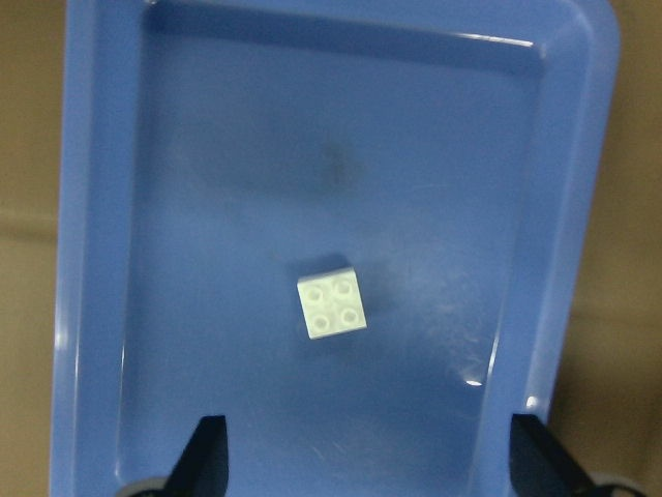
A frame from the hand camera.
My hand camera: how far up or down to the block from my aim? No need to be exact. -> 2 centimeters up
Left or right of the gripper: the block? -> left
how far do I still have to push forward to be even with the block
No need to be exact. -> around 10 centimeters
